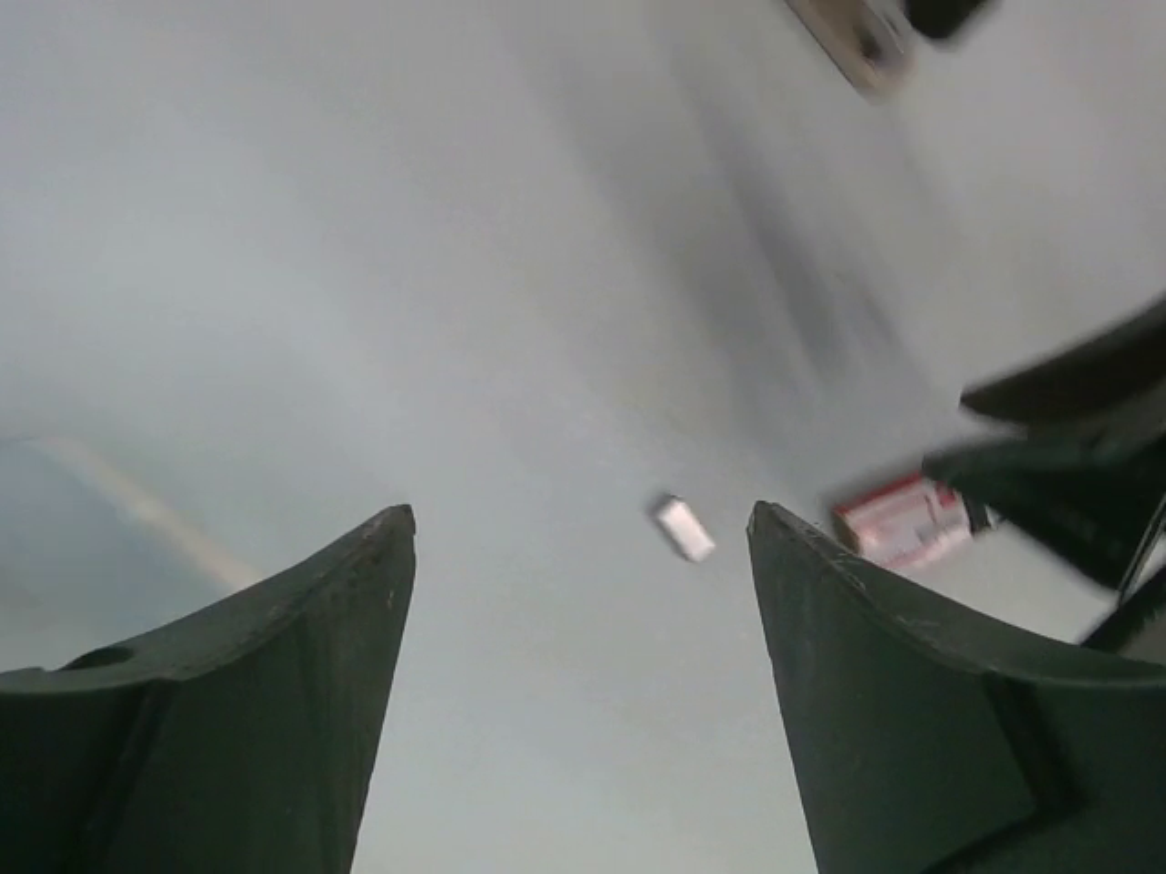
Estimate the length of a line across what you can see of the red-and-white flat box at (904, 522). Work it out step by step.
Physical size ≈ 4.3 cm
Opposite edges: (887, 485), (923, 564)
Size in the image = √((923 − 887)² + (564 − 485)²) = 87 px
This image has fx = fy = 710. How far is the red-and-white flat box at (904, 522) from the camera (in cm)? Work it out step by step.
Depth = focal length × physical size ÷ size in the image = 710 × 4.3 ÷ 87 = 35.1 cm
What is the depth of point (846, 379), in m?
0.336
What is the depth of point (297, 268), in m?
0.247
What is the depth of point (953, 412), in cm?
36.2
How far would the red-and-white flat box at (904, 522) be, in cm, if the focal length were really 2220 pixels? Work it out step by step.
Depth = focal length × physical size ÷ size in the image = 2220 × 4.3 ÷ 87 = 109.7 cm
